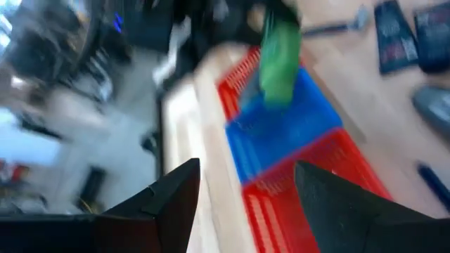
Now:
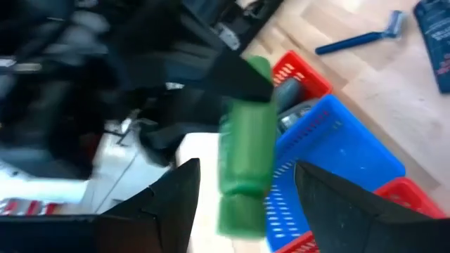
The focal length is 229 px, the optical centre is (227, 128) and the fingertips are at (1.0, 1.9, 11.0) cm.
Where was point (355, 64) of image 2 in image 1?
[326, 47]
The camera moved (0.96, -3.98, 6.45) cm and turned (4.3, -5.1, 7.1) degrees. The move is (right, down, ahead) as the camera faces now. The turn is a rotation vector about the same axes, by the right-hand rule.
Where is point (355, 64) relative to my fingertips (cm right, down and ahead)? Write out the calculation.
In image 1: (326, 47)
Lens distortion: small
With the camera's turn undone = (326, 47) rotated by (-4.3, 5.1, -7.1) degrees = (338, 50)
Parallax in x = 338 - 355 = -17 px
Pixels from centre = 338 - 227 = 111 px
Depth = (focal length * move right - pixels from centre * move ahead) / parallax = (229 * 0.96 - 111 * 6.45) / (-17) = (219.84 - 715.95) / (-17) = -496.11 / (-17) = 29.2 cm
Right of the camera: about 16.6 cm
Down from the camera: about -8.3 cm
Offset = (right, down, depth) - fingertips = (16.6, -8.3, 29.2) - (1.0, 1.9, 11.0) = (15.6, -10.2, 18.2) cm
Between the fingers? no
